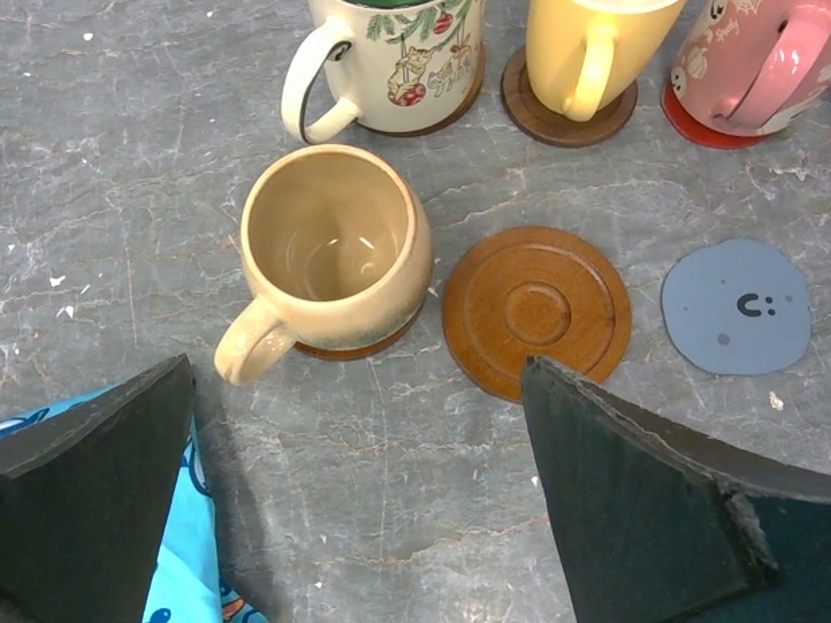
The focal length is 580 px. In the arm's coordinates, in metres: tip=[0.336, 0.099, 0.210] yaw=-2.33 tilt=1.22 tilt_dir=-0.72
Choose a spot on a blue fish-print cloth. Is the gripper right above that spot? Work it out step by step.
Blue fish-print cloth: pixel (191, 596)
Going straight down, the gripper lands at: (390, 441)
Gap right in the image ≈ -0.096 m
Gap up in the image ≈ -0.077 m
Image right, in the arm's axes = (cos(yaw), sin(yaw)) = (cos(-2.33), sin(-2.33)) = (-0.688, -0.725)
Image up, in the arm's axes = (-sin(yaw), cos(yaw)) = (0.725, -0.688)
Move = gap right × image right + gap up × image up = -0.096 × (-0.688, -0.725) + (-0.077) × (0.725, -0.688) = (0.010, 0.123) m
New position = tip + move = (0.336, 0.099) + (0.010, 0.123) = (0.346, 0.222) m
Distance to move = √(0.010² + 0.123²) = 0.123 m
Lined up (within 0.02 m)? 0.123 ≥ 0.02, so no
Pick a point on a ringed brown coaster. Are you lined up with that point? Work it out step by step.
Ringed brown coaster: pixel (537, 299)
Going straight down, the gripper lands at: (390, 441)
Gap right in the image ≈ 0.089 m
Gap up in the image ≈ 0.082 m
Image right, in the arm's axes = (cos(yaw), sin(yaw)) = (cos(-2.33), sin(-2.33)) = (-0.688, -0.725)
Image up, in the arm's axes = (-sin(yaw), cos(yaw)) = (0.725, -0.688)
Move = gap right × image right + gap up × image up = 0.089 × (-0.688, -0.725) + 0.082 × (0.725, -0.688) = (-0.002, -0.121) m
New position = tip + move = (0.336, 0.099) + (-0.002, -0.121) = (0.334, -0.022) m
Distance to move = √((-0.002)² + (-0.121)²) = 0.121 m
Lined up (within 0.02 m)? 0.121 ≥ 0.02, so no
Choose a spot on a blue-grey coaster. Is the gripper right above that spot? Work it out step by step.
Blue-grey coaster: pixel (734, 289)
Going straight down, the gripper lands at: (390, 441)
Gap right in the image ≈ 0.206 m
Gap up in the image ≈ 0.087 m
Image right, in the arm's axes = (cos(yaw), sin(yaw)) = (cos(-2.33), sin(-2.33)) = (-0.688, -0.725)
Image up, in the arm's axes = (-sin(yaw), cos(yaw)) = (0.725, -0.688)
Move = gap right × image right + gap up × image up = 0.206 × (-0.688, -0.725) + 0.087 × (0.725, -0.688) = (-0.079, -0.209) m
New position = tip + move = (0.336, 0.099) + (-0.079, -0.209) = (0.257, -0.110) m
Distance to move = √((-0.079)² + (-0.209)²) = 0.223 m
Lined up (within 0.02 m)? 0.223 ≥ 0.02, so no
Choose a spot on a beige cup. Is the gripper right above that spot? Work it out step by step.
Beige cup: pixel (334, 222)
Going straight down, the gripper lands at: (390, 441)
Gap right in the image ≈ -0.031 m
Gap up in the image ≈ 0.126 m
Image right, in the arm's axes = (cos(yaw), sin(yaw)) = (cos(-2.33), sin(-2.33)) = (-0.688, -0.725)
Image up, in the arm's axes = (-sin(yaw), cos(yaw)) = (0.725, -0.688)
Move = gap right × image right + gap up × image up = -0.031 × (-0.688, -0.725) + 0.126 × (0.725, -0.688) = (0.113, -0.064) m
New position = tip + move = (0.336, 0.099) + (0.113, -0.064) = (0.449, 0.035) m
Distance to move = √(0.113² + (-0.064)²) = 0.130 m
Lined up (within 0.02 m)? 0.130 ≥ 0.02, so no
